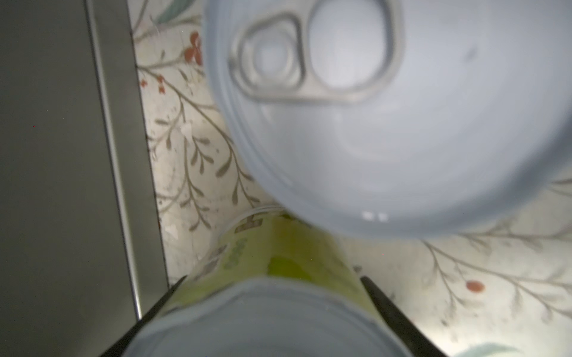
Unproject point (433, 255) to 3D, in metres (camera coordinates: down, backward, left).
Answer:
(0.038, -0.098, -0.078)

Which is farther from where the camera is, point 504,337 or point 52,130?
point 504,337

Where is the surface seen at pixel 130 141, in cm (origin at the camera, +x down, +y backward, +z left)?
(-1.5, -10.1, 7.3)

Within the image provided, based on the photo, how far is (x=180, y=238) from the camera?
112mm

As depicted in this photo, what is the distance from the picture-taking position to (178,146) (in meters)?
0.107

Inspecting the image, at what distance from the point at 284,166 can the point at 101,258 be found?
0.093 metres

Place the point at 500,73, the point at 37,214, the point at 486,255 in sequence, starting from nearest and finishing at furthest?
the point at 500,73 → the point at 37,214 → the point at 486,255

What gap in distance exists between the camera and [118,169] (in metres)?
0.095

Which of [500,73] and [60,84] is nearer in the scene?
[500,73]

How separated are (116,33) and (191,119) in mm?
51

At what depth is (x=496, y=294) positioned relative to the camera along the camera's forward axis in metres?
0.097

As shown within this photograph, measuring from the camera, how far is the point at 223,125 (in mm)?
104

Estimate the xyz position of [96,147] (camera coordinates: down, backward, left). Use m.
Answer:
(-0.011, -0.086, 0.077)

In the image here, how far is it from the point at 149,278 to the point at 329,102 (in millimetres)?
121

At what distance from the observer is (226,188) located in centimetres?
10.7

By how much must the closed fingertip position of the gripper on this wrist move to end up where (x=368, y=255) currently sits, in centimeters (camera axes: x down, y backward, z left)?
(-1.2, -0.7, -4.8)

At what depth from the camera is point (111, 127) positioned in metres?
0.093

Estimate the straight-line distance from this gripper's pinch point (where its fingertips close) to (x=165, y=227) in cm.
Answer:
6.7

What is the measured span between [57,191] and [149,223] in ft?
0.139

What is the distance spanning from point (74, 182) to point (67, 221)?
14 mm

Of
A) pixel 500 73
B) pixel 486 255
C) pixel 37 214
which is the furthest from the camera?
pixel 486 255

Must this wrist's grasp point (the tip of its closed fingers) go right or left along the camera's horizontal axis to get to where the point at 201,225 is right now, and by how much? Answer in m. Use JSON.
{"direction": "left", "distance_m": 0.040}

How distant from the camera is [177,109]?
0.106m

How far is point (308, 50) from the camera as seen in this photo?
40 millimetres

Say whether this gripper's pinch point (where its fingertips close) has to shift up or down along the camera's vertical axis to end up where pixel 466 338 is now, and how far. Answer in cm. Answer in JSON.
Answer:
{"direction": "down", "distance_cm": 2.6}

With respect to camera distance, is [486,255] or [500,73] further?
[486,255]

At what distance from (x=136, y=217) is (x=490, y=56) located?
13.4 centimetres
